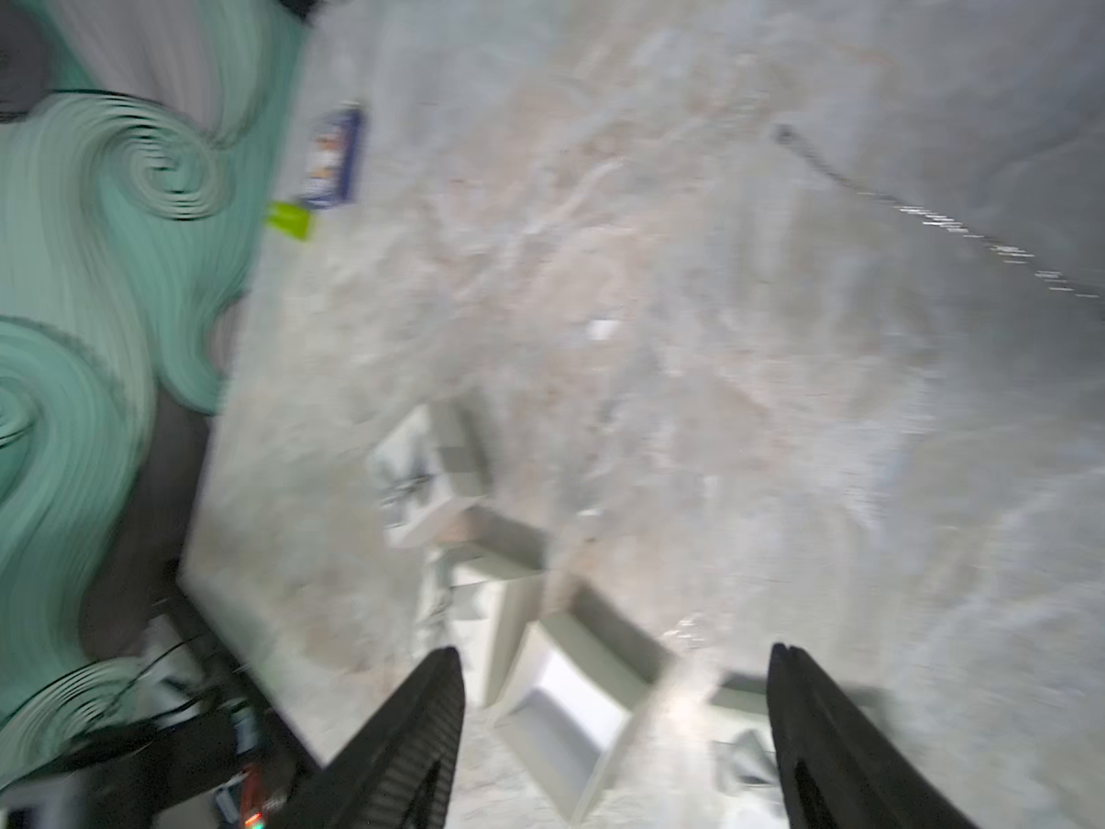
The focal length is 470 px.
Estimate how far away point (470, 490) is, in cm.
33.3
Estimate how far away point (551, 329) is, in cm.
33.3
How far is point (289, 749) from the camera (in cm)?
41.6
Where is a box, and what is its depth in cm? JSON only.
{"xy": [572, 698], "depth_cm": 28.6}
